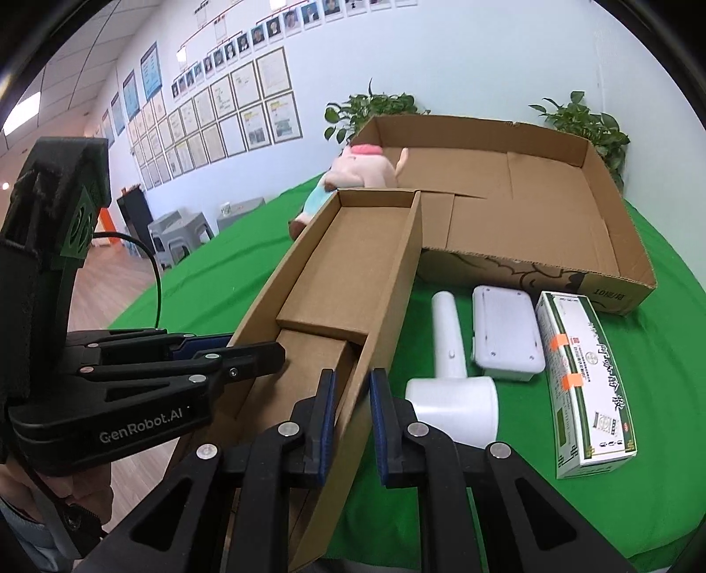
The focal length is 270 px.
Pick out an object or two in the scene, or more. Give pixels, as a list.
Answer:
- pale wall (397, 53)
- wood-look floor (110, 282)

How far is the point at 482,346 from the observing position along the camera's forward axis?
0.21m

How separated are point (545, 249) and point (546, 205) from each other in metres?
0.10

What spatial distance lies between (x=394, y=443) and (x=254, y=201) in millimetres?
1832

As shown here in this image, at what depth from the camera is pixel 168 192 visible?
2259 millimetres

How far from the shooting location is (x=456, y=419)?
0.14 m

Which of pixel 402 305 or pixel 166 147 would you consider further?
pixel 166 147

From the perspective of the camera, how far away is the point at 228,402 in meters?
0.13

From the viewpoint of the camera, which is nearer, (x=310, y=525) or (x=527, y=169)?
(x=310, y=525)

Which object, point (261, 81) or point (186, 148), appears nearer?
point (261, 81)

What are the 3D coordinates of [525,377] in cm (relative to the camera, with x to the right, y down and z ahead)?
(14.4, 6.0, 18.8)

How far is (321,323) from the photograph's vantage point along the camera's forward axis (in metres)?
0.17

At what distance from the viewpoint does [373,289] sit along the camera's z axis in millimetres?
178

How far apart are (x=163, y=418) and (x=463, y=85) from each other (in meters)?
1.44

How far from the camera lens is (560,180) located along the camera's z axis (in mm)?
347

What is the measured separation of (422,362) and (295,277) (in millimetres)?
131

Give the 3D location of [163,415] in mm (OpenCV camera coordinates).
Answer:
(-66, 38, 72)

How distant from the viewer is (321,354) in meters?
0.16
